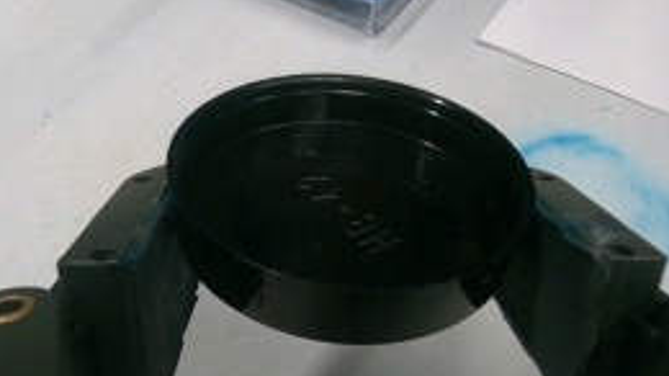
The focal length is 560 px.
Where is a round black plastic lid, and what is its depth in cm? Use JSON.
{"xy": [353, 191], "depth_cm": 9.0}
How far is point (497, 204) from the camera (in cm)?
8.4
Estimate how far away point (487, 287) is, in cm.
6.9
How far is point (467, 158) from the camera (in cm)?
9.0
